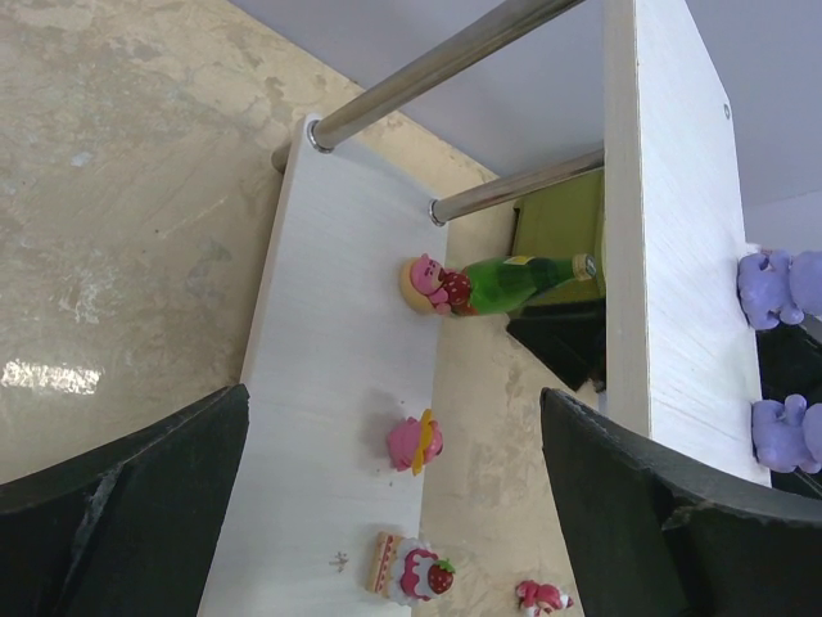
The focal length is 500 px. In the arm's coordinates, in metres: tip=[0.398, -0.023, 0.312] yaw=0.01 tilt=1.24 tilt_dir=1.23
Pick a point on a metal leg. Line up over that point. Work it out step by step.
Metal leg: at (497, 192)
Where the gripper would land: (103, 420)
Gap right in the image ≈ 0.270 m
Gap up in the image ≈ 0.221 m
Image right, in the arm's axes = (cos(yaw), sin(yaw)) = (cos(0.01), sin(0.01)) = (1.000, 0.010)
Image up, in the arm's axes = (-sin(yaw), cos(yaw)) = (-0.010, 1.000)
Move = gap right × image right + gap up × image up = 0.270 × (1.000, 0.010) + 0.221 × (-0.010, 1.000) = (0.268, 0.224) m
New position = tip + move = (0.398, -0.023) + (0.268, 0.224) = (0.666, 0.201) m
Distance to move = √(0.268² + 0.224²) = 0.349 m
Lined up already (within 0.02 m)? 0.349 ≥ 0.02, so no
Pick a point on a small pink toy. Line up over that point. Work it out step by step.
Small pink toy: at (415, 440)
Where the gripper would land: (103, 420)
Gap right in the image ≈ 0.212 m
Gap up in the image ≈ -0.012 m
Image right, in the arm's axes = (cos(yaw), sin(yaw)) = (cos(0.01), sin(0.01)) = (1.000, 0.010)
Image up, in the arm's axes = (-sin(yaw), cos(yaw)) = (-0.010, 1.000)
Move = gap right × image right + gap up × image up = 0.212 × (1.000, 0.010) + (-0.012) × (-0.010, 1.000) = (0.212, -0.010) m
New position = tip + move = (0.398, -0.023) + (0.212, -0.010) = (0.610, -0.033) m
Distance to move = √(0.212² + (-0.010)²) = 0.212 m
Lined up already (within 0.02 m)? 0.212 ≥ 0.02, so no
